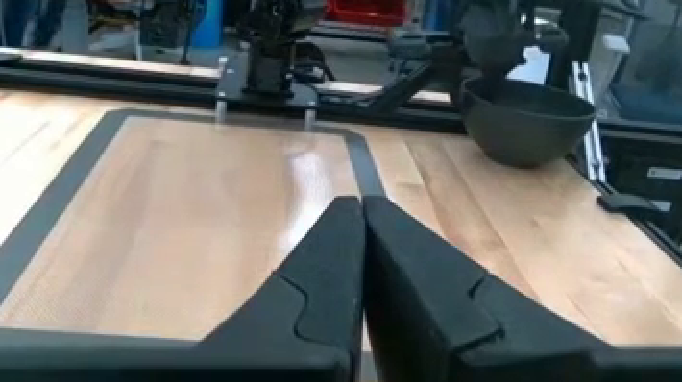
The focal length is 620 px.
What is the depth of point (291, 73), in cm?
79.1
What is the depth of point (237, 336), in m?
0.06
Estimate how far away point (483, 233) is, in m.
0.55
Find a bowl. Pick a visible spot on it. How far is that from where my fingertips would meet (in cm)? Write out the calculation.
Where the fingertips would meet: at (366, 231), depth ~ 11.0 cm
Bowl: at (527, 121), depth ~ 66.8 cm
Forward = object depth - fingertip depth = 66.8 - 11.0 = 55.8 cm
Right of the fingertips ~ 22.5 cm
Down from the fingertips ~ -2.0 cm
Distance = sqrt(forward**2 + right**2 + down**2) = sqrt(55.8**2 + 22.5**2 + (-2.0)**2) = 60.2 cm
